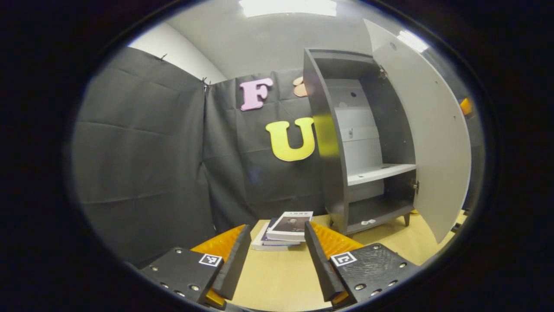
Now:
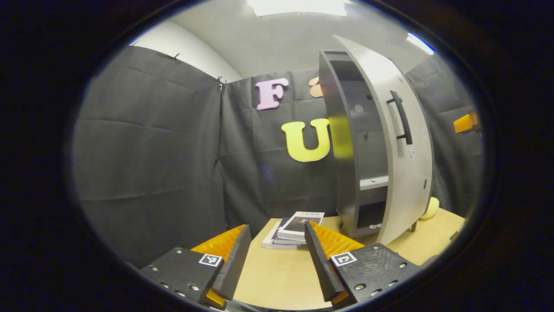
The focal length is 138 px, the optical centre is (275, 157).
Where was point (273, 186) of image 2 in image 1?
[259, 186]
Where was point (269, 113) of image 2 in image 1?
[254, 114]
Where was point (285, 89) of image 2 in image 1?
[269, 90]
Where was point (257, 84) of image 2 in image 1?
[241, 84]
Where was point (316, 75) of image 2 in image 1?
[301, 75]
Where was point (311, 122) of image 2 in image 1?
[296, 121]
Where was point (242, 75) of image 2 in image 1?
[226, 76]
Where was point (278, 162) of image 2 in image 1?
[263, 162]
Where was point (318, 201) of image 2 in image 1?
[305, 200]
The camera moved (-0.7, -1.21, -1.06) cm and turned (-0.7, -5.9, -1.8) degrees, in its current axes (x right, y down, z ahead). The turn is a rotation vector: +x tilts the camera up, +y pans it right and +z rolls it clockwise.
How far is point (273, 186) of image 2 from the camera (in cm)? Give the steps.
Same point in image 1: (259, 186)
Lens distortion: small
Without the rotation = (259, 186) rotated by (0.7, 5.9, 1.8) degrees = (272, 184)
Disparity in y = 184 - 186 = -2 px, too small to triangulate
Depth ≈ 107.6 cm
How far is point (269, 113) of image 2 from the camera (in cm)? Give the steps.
Same point in image 1: (254, 114)
Lens distortion: too large to triangulate
Depth ≈ 114.5 cm
